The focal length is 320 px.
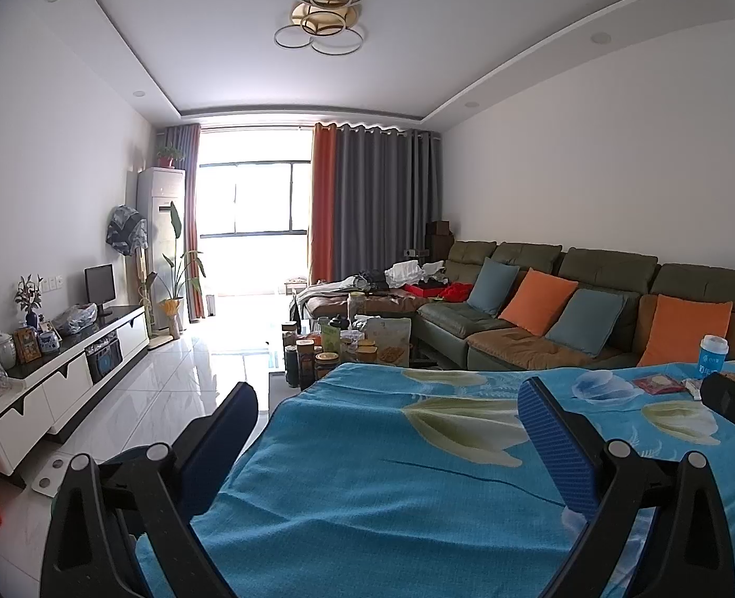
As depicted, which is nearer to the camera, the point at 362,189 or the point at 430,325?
the point at 430,325

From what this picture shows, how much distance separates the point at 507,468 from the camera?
0.803 feet

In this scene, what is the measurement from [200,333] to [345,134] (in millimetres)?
2688

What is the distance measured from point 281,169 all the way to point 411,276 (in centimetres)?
211.5

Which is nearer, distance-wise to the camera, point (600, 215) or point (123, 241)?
point (600, 215)

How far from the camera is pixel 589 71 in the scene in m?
1.363

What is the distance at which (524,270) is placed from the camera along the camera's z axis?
6.559 feet

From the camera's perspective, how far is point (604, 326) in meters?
1.223

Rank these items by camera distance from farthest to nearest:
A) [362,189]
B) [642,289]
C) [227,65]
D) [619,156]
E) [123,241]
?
1. [362,189]
2. [123,241]
3. [227,65]
4. [619,156]
5. [642,289]

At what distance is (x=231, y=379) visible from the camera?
6.618 ft

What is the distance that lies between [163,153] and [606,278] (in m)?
4.017

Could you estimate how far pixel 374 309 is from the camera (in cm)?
232.3

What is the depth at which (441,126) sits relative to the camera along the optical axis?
339.6 cm

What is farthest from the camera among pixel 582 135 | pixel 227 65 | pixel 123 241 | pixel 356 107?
pixel 356 107

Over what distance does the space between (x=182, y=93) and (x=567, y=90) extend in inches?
127.12

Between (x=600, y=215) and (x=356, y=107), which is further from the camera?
(x=356, y=107)

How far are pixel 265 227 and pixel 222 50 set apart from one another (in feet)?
7.652

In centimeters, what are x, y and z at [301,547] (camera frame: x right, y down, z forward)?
(-4.7, 16.5, 16.5)

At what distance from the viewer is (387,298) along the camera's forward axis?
2497 millimetres

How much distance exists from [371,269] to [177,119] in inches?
113.47

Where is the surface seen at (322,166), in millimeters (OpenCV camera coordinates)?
(-525, -1477, 3399)

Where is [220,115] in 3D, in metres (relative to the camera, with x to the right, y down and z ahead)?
(-1.601, -1.925, 2.776)

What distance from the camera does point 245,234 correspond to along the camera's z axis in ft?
12.013
